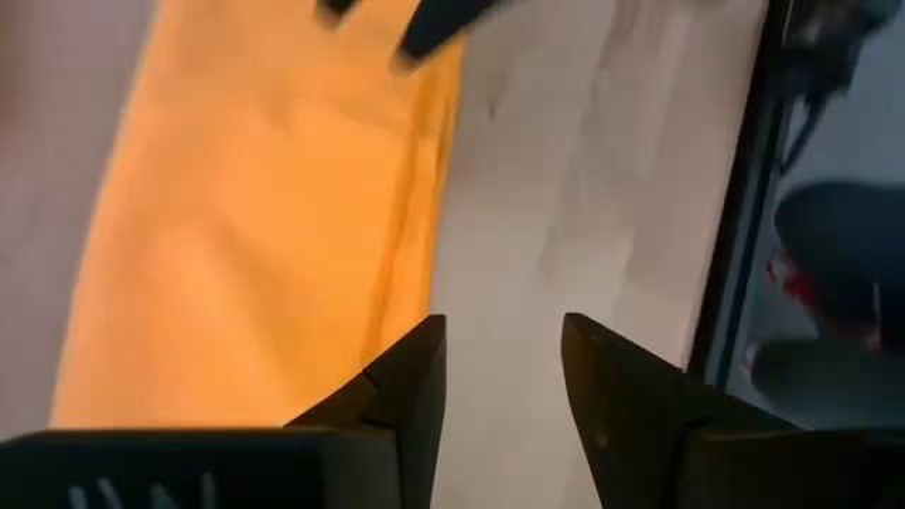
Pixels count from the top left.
**Question:** Does the orange cloth located at (256, 275) appear on the right-hand side relative to the gripper?
**Answer:** no

**Question:** From where this photo was taken, how far away is the orange cloth located at (256, 275)?
**Answer:** 21.7 centimeters

